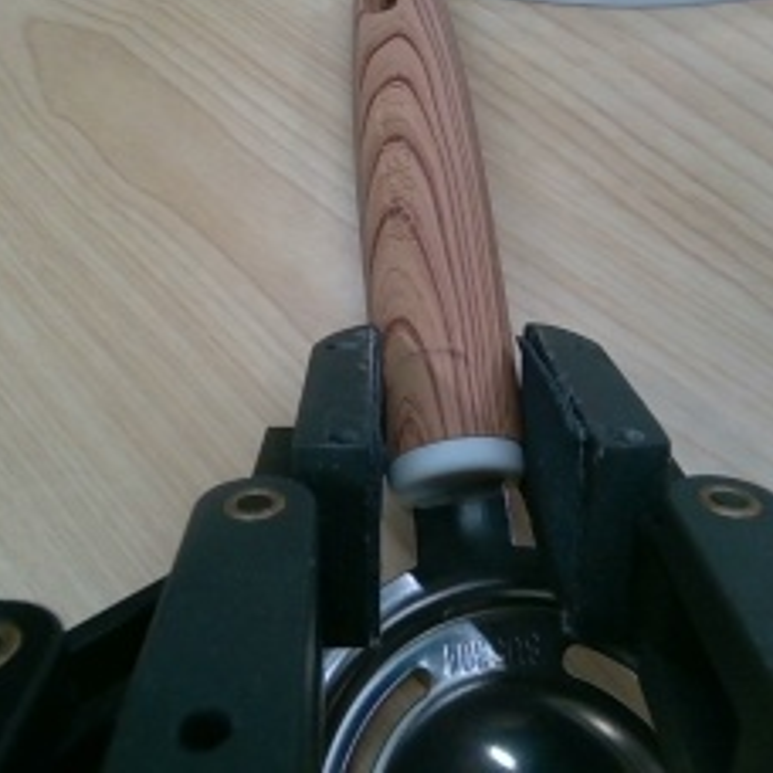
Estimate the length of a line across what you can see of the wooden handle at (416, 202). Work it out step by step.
Physical span: about 1.9 cm
Opposite edges: (361, 210), (486, 193)
Apparent span = sqrt((486 - 361)^2 + (210 - 193)^2) = 126 px
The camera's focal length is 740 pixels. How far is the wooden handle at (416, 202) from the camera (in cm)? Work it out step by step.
Depth = focal length * physical span / apparent span = 740 * 1.9 / 126 = 11.2 cm
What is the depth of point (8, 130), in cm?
16.2
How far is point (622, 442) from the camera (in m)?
0.074
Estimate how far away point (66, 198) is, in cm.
15.1
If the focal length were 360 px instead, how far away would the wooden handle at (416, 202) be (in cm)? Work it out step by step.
Depth = focal length * physical span / apparent span = 360 * 1.9 / 126 = 5.4 cm
